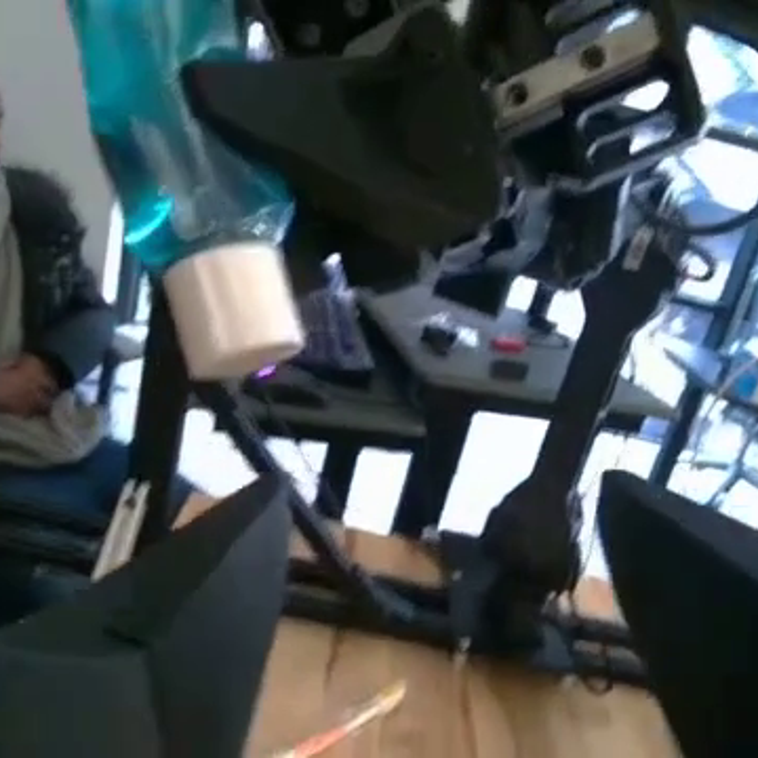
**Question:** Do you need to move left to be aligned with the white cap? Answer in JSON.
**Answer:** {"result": true}

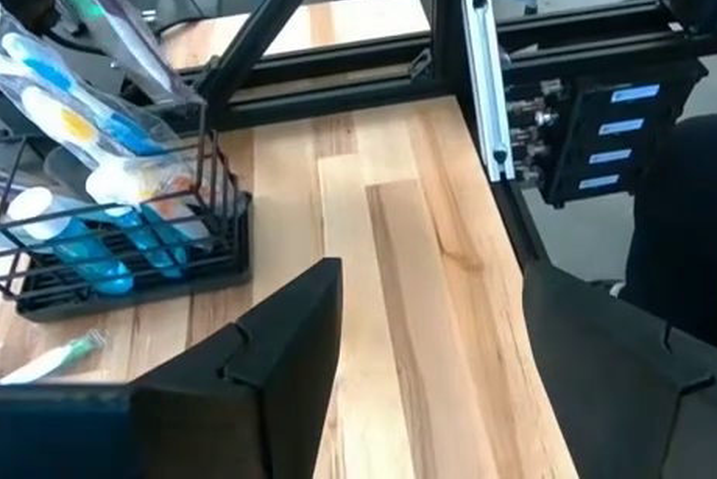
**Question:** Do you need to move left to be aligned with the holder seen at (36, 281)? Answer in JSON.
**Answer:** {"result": true}

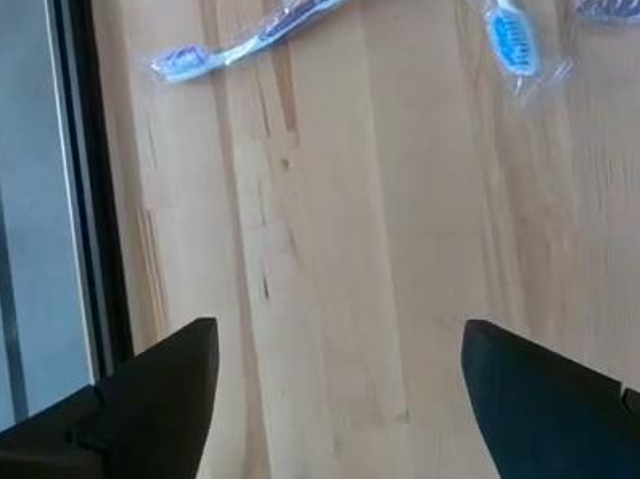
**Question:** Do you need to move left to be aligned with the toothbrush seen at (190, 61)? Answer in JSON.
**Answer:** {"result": true}

